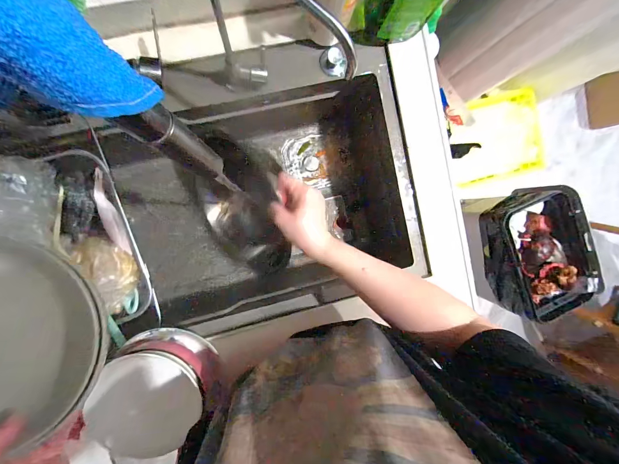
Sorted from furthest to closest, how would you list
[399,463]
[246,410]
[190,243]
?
[190,243] > [246,410] > [399,463]

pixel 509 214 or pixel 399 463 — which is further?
pixel 509 214

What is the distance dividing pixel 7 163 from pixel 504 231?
87.4 cm

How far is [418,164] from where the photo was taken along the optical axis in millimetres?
498

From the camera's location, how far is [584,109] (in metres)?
1.277

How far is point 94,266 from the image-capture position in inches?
18.48

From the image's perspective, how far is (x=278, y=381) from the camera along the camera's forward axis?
0.326 meters

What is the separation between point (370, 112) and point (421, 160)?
0.614ft

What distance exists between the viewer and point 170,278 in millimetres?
651

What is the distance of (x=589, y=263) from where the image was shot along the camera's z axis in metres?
0.624

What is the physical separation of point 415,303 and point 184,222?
0.538 m

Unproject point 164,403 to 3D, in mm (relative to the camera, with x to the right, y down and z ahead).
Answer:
(-217, 257, 421)

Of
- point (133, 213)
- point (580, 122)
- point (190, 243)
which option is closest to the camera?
point (133, 213)

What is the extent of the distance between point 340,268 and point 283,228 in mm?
94

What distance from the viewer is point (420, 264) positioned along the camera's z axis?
0.520m

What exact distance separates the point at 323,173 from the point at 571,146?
147.9cm

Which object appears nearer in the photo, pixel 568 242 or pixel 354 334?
pixel 354 334

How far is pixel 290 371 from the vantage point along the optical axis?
1.105 ft

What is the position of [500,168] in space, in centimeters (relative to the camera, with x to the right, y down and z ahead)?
(82.0, -27.2, 121.0)

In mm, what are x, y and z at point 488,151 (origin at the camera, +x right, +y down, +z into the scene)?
(757, -341, 1195)

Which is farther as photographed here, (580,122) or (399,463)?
(580,122)

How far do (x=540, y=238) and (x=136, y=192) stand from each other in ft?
2.976

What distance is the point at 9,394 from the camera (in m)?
0.343
